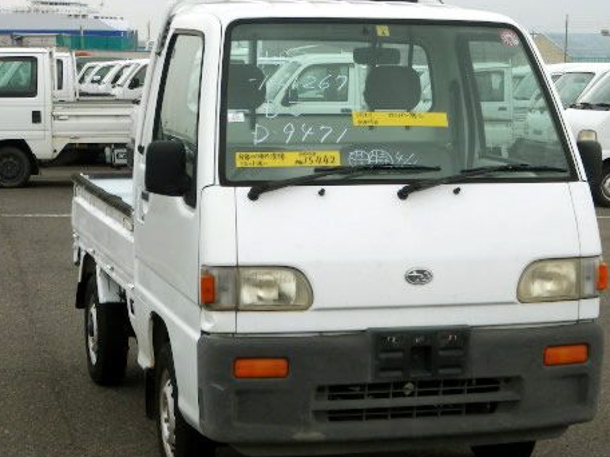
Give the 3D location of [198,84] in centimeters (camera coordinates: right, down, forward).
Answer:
(-42, -57, 601)

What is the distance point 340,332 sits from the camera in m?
5.53

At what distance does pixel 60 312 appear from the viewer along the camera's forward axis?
433 inches

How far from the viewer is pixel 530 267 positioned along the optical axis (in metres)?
5.74

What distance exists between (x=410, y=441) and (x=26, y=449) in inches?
86.1

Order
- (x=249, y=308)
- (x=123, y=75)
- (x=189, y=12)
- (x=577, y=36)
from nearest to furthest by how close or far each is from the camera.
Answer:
(x=249, y=308) < (x=189, y=12) < (x=123, y=75) < (x=577, y=36)

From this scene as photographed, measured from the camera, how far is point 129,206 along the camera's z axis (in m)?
7.23

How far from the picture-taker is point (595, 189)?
6945 mm

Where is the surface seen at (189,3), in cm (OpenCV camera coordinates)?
(-52, -101, 678)

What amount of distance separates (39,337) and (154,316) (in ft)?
11.9

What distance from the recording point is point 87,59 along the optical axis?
1811 inches

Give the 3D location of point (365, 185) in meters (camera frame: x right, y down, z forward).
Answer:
(0.23, -0.16, 5.70)

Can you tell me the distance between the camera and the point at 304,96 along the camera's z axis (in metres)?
5.93

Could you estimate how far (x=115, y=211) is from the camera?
7.60 m

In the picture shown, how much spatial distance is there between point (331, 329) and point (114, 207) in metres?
2.40

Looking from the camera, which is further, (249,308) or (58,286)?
(58,286)

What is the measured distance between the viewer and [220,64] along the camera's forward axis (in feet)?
19.2

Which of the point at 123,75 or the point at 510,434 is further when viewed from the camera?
the point at 123,75

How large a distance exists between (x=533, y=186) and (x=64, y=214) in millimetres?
13006

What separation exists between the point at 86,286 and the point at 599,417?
3.07 metres

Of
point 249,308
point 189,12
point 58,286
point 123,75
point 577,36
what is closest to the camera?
point 249,308

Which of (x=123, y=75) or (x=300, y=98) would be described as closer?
(x=300, y=98)

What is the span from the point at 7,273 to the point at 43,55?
931 centimetres
